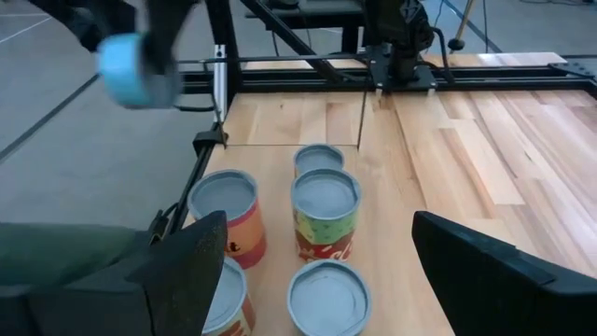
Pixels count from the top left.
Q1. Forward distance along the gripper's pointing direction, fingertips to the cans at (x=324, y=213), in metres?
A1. Around 0.144m to go.

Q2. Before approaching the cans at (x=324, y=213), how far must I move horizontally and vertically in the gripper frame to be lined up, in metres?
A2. It's 0.013m to the right and 0.074m down in the gripper's frame.

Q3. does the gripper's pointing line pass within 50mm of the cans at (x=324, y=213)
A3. No

